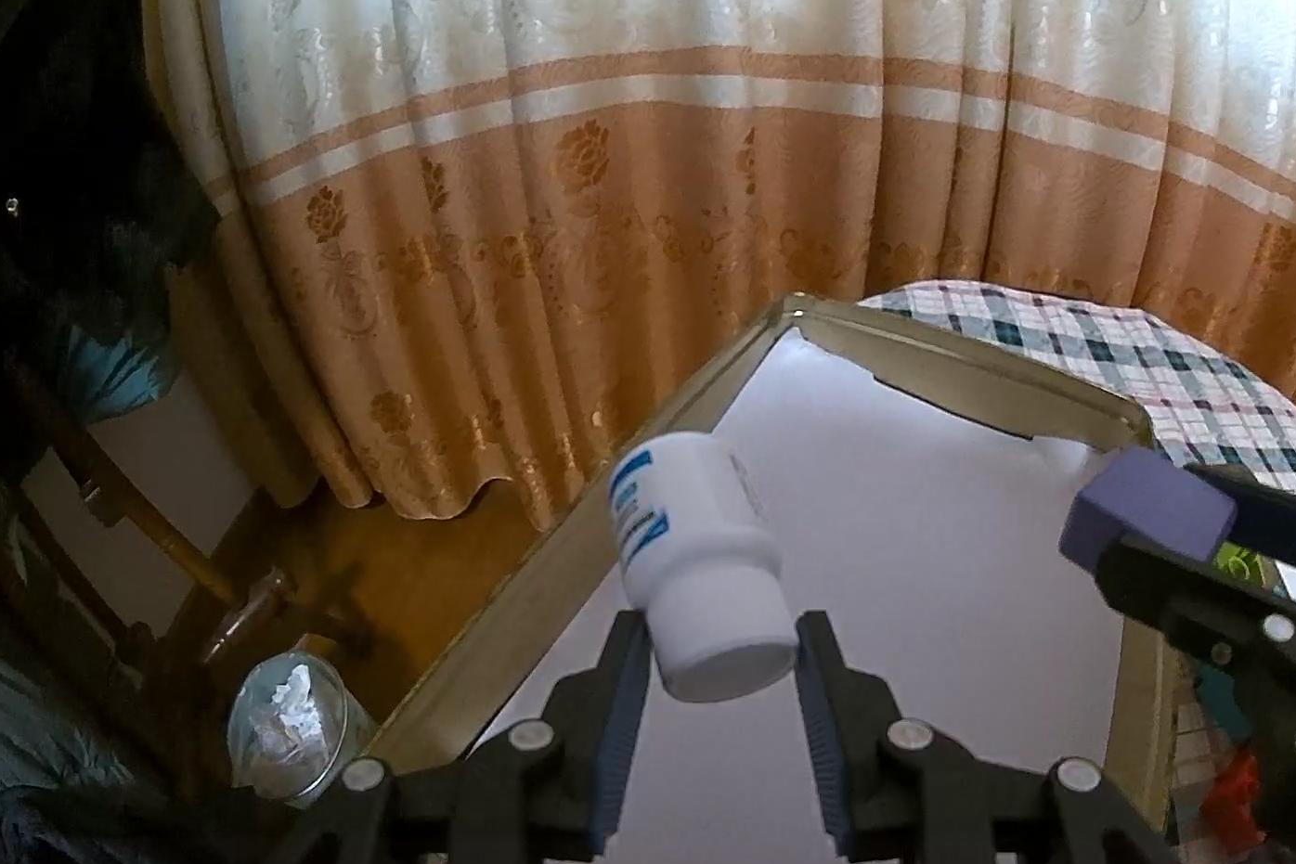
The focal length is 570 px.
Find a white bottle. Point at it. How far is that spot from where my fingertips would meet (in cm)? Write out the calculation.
Where the fingertips would meet: pixel (720, 633), depth ~ 13.1 cm
White bottle: pixel (698, 561), depth ~ 11.4 cm
Ahead = object depth - fingertip depth = 11.4 - 13.1 = -1.7 cm
Right of the fingertips ~ -0.4 cm
Down from the fingertips ~ -1.9 cm
Straight-line distance = sqrt(ahead**2 + right**2 + down**2) = sqrt((-1.7)**2 + (-0.4)**2 + (-1.9)**2) = 2.6 cm
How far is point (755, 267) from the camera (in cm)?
60.2
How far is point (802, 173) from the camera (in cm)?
55.2
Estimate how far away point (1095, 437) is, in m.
0.24
